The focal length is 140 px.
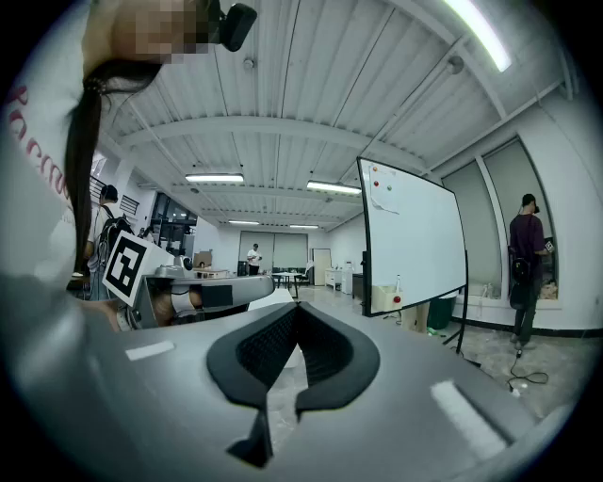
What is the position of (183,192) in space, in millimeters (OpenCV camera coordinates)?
(-2913, -1128, 2813)

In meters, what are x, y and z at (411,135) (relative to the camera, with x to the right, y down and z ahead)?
(1.554, -1.470, 1.452)

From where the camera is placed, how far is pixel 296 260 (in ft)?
15.096

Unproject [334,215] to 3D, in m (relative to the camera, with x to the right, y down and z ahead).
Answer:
(1.087, -0.764, 4.565)

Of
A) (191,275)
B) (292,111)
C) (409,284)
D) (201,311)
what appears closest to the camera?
(201,311)

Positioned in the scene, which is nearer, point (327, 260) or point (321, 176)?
point (321, 176)

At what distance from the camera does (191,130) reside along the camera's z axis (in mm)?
1289

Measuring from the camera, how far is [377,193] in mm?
700

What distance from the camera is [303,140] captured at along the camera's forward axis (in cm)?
184.4

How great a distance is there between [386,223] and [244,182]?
10.111 ft

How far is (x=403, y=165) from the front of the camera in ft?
6.837

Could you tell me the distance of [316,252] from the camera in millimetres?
4673

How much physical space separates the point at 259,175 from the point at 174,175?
1.961m

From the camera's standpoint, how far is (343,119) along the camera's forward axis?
4.727 feet

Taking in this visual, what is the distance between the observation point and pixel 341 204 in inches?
153.48

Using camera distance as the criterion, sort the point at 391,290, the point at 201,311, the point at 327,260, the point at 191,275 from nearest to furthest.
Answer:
1. the point at 201,311
2. the point at 191,275
3. the point at 391,290
4. the point at 327,260

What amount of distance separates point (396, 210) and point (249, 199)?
3.602 m

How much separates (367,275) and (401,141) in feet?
7.348

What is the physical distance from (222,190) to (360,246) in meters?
4.019

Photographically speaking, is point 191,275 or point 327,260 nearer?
point 191,275

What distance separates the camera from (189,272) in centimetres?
17.4

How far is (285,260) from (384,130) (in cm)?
410.9

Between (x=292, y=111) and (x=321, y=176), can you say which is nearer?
(x=292, y=111)
